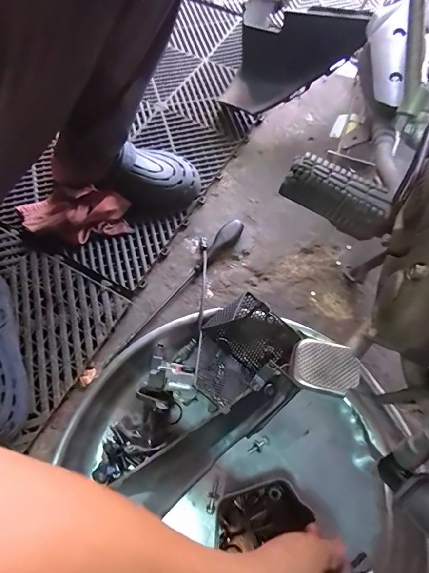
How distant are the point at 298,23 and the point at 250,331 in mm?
574

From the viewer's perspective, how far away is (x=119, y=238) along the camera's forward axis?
596 mm

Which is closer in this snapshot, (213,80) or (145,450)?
(145,450)

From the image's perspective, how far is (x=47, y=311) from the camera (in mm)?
539

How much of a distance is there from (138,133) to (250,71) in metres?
0.272

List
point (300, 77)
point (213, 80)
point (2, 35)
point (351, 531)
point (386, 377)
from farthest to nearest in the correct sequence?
point (213, 80) > point (300, 77) > point (386, 377) > point (351, 531) > point (2, 35)

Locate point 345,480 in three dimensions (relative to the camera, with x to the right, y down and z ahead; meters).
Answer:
(0.182, 0.268, 0.462)

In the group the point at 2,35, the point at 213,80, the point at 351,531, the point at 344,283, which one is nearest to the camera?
the point at 2,35

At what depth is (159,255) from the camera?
59.3 cm

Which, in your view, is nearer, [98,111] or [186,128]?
[98,111]

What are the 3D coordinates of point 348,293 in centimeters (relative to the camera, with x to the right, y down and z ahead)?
(23.4, 1.2, 58.4)

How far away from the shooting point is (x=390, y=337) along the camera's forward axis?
0.862ft

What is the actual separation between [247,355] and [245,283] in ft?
0.435

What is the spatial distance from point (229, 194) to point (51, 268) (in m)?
0.356

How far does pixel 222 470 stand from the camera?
0.466 metres

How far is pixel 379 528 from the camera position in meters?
0.430

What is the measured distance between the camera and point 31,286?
21.86 inches

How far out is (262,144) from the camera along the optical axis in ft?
2.382

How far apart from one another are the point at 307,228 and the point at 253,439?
0.386m

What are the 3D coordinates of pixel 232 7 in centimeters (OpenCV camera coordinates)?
(5.0, -75.5, 90.5)

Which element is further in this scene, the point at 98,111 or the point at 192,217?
the point at 192,217

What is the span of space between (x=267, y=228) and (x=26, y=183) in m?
0.475

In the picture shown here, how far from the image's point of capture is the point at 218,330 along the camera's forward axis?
1.700 feet
